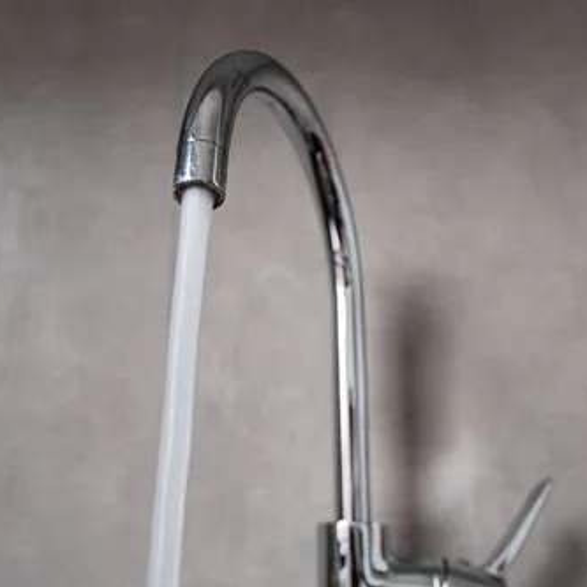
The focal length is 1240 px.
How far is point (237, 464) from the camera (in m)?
0.70
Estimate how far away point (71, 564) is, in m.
0.68
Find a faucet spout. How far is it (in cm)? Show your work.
Position in the image: (332, 210)
Endpoints: (230, 55), (367, 520)
Apparent size = sqrt((367 - 230)^2 + (520 - 55)^2) = 485 px
True size ≈ 24.3 cm
Depth = focal length * true size / apparent size = 1240 * 24.3 / 485 = 62.1 cm
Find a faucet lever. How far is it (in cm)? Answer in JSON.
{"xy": [485, 582], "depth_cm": 61.2}
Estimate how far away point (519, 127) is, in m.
0.74
